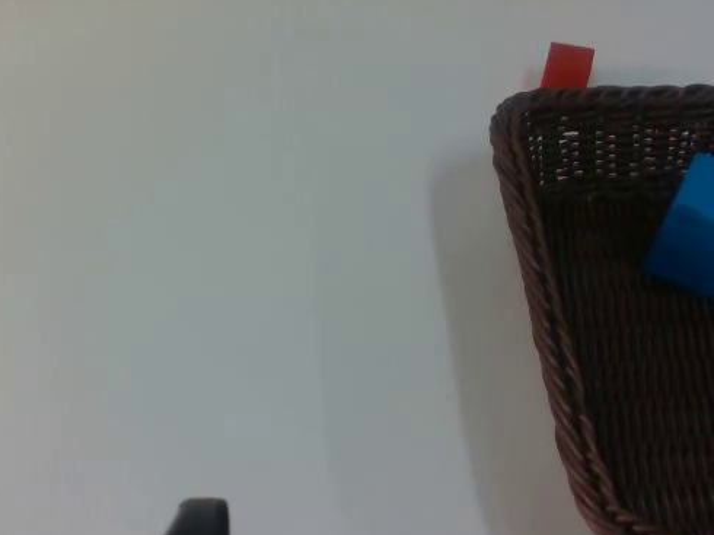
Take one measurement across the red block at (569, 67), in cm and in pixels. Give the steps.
Actual size: about 2.8 cm
Edge pixels: (546, 63), (589, 72)
Size in pixels = sqrt((589 - 546)^2 + (72 - 63)^2) = 44 px
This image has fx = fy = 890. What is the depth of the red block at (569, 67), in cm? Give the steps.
Depth = focal length * actual size / size in pixels = 890 * 2.8 / 44 = 56.6 cm
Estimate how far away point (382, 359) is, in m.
0.486
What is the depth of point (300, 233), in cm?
54.8
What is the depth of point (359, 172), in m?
0.582
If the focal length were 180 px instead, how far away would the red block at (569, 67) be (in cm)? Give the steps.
Depth = focal length * actual size / size in pixels = 180 * 2.8 / 44 = 11.5 cm
